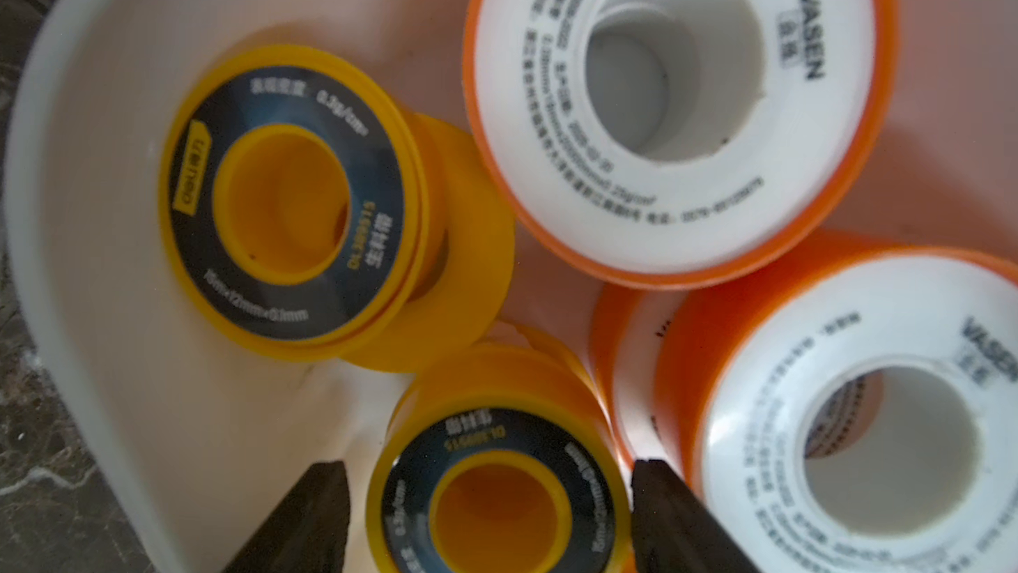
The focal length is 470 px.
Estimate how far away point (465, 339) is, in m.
0.110
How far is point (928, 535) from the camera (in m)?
0.085
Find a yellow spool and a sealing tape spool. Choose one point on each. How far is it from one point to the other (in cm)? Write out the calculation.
Yellow spool: pixel (498, 512), depth: about 9.9 cm
Sealing tape spool: pixel (716, 176), depth: about 8.1 cm
Difference across the image: about 7.5 cm
Depth difference = 9.9 - 8.1 = 1.8 cm
Total distance = sqrt(difference across the image^2 + depth difference^2) = sqrt(7.5^2 + 1.8^2) = 7.7 cm
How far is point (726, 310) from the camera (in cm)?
9.0
